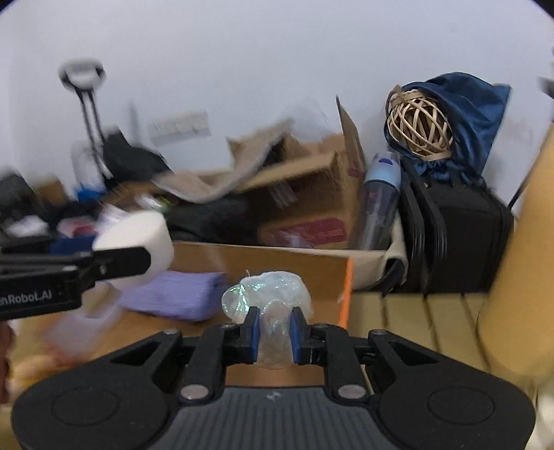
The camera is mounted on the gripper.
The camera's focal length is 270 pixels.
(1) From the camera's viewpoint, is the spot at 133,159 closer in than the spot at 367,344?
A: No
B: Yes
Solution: A
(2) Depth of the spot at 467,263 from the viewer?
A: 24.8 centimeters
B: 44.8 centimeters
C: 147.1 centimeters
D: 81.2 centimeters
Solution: B
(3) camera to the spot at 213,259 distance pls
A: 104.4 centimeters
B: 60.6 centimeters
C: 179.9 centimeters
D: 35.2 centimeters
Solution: D
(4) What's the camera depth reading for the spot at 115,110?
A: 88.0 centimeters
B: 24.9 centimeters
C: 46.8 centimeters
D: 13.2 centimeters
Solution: A
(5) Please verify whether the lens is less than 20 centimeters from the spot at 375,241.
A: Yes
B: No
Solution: B
